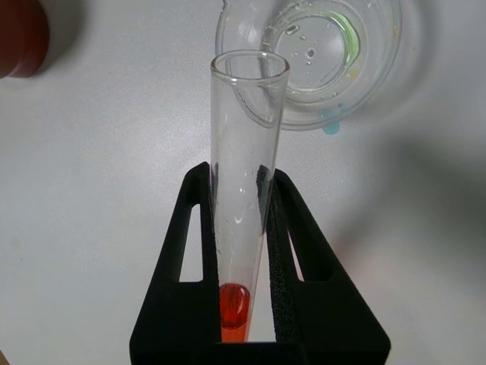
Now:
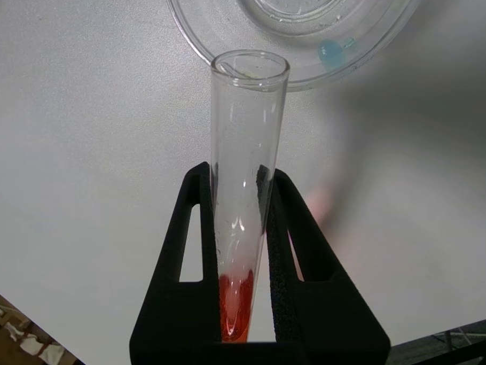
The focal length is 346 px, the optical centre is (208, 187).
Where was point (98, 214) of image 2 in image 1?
[111, 242]
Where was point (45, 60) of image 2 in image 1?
[104, 103]
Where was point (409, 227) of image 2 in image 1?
[389, 273]
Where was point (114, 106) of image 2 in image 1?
[151, 145]
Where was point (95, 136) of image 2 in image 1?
[128, 168]
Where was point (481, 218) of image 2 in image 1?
[450, 268]
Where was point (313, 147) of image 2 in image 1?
[310, 192]
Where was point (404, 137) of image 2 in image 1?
[383, 189]
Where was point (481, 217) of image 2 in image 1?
[450, 267]
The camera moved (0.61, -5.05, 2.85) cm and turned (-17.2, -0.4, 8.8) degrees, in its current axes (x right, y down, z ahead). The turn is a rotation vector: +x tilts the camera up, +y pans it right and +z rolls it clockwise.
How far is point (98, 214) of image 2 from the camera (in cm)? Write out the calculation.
Same point in image 1: (111, 242)
Lens distortion: small
Corrected for the turn = (111, 242) rotated by (17.2, 0.4, -8.8) degrees = (116, 152)
Parallax in y = 152 - 214 = -62 px
Pixels from centre = 152 - 187 = -35 px
Depth = (focal length * move down - pixels from centre * move ahead) / parallax = (346 * (-5.05) - (-35) * 2.85) / (-62) = (-1747.3 - (-99.75)) / (-62) = -1647.55 / (-62) = 26.6 cm
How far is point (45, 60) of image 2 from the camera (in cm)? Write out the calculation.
Same point in image 1: (104, 103)
Lens distortion: small
Corrected for the turn = (104, 103) rotated by (17.2, 0.4, -8.8) degrees = (72, 1)
Parallax in y = 1 - 60 = -59 px
Pixels from centre = 1 - 187 = -186 px
Depth = (focal length * move down - pixels from centre * move ahead) / parallax = (346 * (-5.05) - (-186) * 2.85) / (-59) = (-1747.3 - (-530.1)) / (-59) = -1217.2 / (-59) = 20.6 cm
